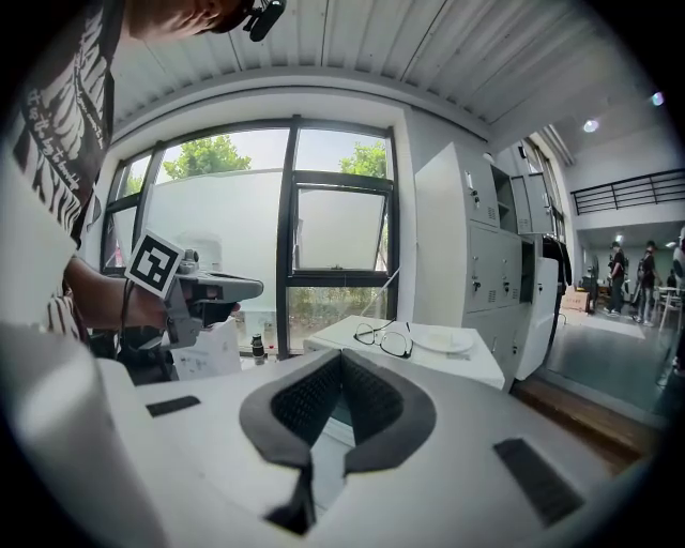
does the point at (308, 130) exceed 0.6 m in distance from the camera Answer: yes
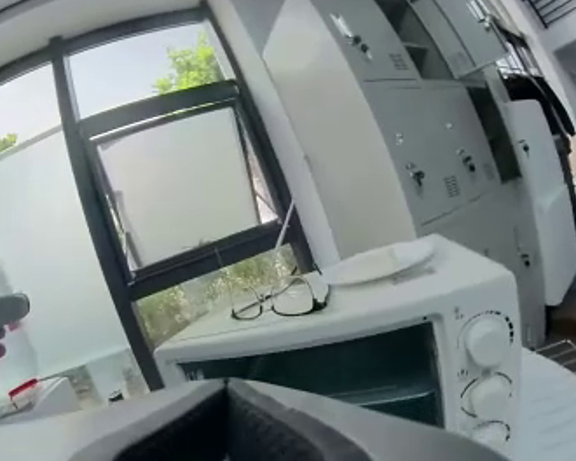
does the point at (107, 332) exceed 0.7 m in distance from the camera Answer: yes
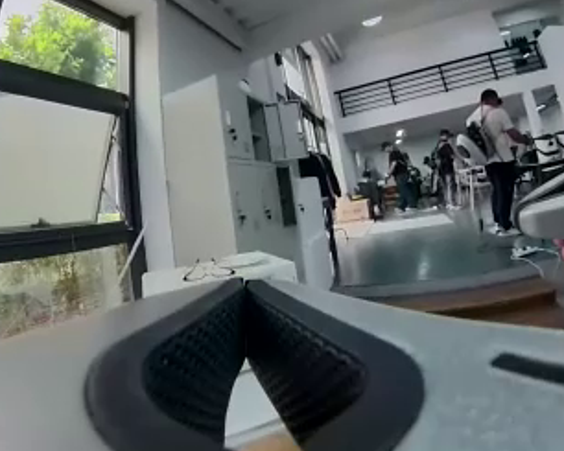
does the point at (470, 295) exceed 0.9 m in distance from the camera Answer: yes
